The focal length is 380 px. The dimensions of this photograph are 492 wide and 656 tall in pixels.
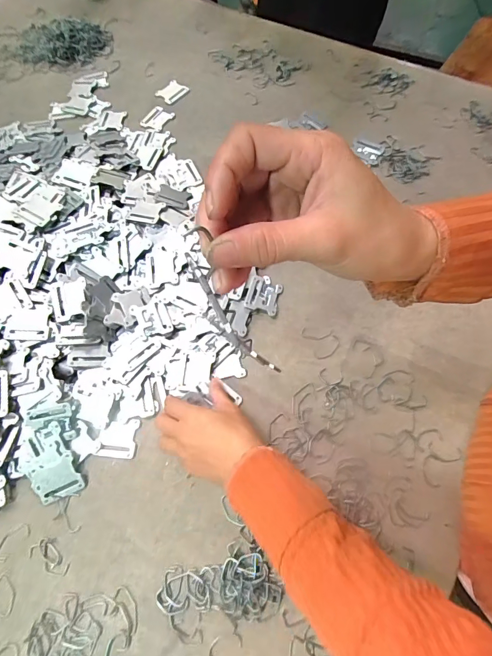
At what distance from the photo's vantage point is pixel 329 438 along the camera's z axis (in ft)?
1.476

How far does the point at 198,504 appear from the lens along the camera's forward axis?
1.430ft

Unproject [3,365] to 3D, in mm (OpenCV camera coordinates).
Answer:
(-290, 43, 464)

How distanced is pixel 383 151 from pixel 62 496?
2.170 ft

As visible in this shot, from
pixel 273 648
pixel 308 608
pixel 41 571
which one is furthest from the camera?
pixel 41 571

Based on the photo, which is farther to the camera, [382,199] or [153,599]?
[153,599]

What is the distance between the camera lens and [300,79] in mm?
679

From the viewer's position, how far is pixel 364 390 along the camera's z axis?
467 mm

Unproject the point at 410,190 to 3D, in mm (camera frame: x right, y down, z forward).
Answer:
(252, -213, 571)

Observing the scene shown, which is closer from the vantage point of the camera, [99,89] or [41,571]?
[41,571]

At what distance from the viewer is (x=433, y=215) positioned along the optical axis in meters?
0.202

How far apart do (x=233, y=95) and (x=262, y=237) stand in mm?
624

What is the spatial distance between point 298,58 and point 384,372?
23.94 inches

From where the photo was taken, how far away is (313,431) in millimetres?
455

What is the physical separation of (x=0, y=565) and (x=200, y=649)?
23.0 cm

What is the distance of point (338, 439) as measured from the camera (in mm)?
449

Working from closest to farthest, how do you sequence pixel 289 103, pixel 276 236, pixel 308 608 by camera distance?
pixel 276 236 → pixel 308 608 → pixel 289 103

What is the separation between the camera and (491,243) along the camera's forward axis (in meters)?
0.210

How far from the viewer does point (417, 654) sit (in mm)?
226

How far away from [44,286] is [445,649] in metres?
0.528

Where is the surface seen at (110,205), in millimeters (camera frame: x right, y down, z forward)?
(-198, -181, 550)

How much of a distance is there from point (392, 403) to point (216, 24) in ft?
2.609

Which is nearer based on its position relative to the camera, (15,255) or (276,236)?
(276,236)
